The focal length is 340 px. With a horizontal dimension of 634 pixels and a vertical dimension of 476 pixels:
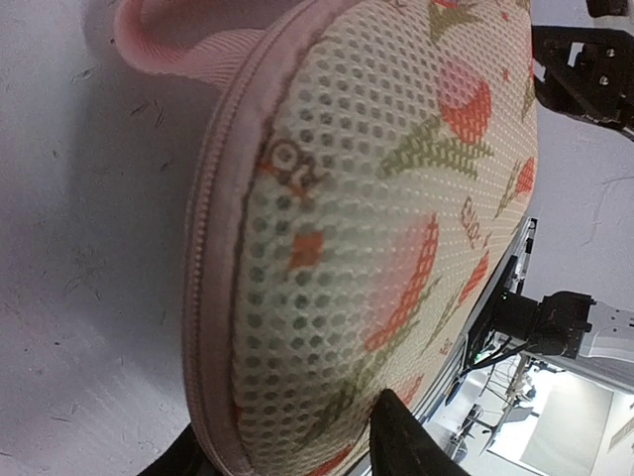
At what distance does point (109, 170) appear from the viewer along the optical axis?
0.08 meters

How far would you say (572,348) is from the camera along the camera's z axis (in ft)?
1.07

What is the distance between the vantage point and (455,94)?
69mm

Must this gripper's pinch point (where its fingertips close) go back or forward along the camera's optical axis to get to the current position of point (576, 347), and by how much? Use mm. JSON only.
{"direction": "forward", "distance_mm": 228}

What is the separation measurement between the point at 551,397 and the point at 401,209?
4.95 meters

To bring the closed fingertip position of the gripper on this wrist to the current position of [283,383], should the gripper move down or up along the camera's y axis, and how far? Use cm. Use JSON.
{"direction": "up", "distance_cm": 2.6}

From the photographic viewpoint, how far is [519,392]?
2226 millimetres

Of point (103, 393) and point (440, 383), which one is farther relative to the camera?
point (440, 383)

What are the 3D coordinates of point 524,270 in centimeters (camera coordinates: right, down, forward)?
(41.6, 7.2, 56.1)

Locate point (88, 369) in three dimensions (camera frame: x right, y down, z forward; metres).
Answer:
(-0.068, 0.042, 0.084)

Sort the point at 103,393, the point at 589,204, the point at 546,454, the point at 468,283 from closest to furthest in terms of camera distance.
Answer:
the point at 103,393, the point at 468,283, the point at 589,204, the point at 546,454

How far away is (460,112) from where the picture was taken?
0.235 feet

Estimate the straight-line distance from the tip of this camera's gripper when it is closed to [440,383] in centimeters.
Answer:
32.9

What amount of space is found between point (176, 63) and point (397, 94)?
0.207 ft

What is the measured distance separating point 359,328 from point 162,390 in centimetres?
8.4

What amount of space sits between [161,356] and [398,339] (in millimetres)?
78

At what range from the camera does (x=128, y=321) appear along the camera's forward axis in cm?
9.2

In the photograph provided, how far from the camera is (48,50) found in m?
0.06

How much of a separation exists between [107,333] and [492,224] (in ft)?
0.43

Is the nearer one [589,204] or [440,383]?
[440,383]

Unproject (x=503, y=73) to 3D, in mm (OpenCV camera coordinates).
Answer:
(60, -49, 85)

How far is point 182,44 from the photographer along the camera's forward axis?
8.1 cm

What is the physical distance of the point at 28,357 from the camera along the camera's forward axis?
0.227ft

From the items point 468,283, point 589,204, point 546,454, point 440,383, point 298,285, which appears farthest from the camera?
point 546,454

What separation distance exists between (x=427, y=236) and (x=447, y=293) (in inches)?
1.25

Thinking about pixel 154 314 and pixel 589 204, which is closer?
pixel 154 314

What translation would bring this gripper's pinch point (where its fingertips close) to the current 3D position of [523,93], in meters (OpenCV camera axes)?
(0.078, -0.102, 0.004)
